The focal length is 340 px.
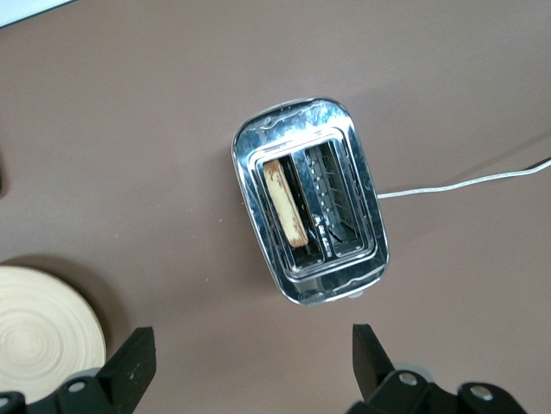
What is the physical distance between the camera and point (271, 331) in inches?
24.23

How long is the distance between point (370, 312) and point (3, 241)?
0.661 m

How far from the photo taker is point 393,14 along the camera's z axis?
55.2 cm

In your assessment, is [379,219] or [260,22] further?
[260,22]

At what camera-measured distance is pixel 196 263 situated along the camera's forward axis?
59.1 centimetres

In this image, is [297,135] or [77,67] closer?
[297,135]

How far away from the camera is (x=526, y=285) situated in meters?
0.630

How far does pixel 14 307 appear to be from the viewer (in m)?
0.570

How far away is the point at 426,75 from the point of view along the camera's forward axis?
1.864ft

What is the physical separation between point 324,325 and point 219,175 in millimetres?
333

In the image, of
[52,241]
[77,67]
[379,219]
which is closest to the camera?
[379,219]

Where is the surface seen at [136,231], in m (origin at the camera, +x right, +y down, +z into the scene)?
(-0.240, 0.042, 0.579)

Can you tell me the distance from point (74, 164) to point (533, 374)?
0.945 meters

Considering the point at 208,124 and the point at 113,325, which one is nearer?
the point at 208,124

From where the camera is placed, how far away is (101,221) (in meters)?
0.574

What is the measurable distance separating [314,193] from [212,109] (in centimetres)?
26.0

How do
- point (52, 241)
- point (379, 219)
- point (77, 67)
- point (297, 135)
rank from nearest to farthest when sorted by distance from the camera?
1. point (297, 135)
2. point (379, 219)
3. point (77, 67)
4. point (52, 241)

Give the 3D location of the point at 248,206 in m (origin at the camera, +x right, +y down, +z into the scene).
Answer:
(-0.033, -0.001, 0.404)

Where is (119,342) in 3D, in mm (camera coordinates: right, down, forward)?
(-284, 247, 608)

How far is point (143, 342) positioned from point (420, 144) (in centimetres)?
56.7

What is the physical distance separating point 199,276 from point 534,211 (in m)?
0.624

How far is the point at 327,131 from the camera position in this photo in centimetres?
39.1

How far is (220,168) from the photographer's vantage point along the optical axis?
571mm
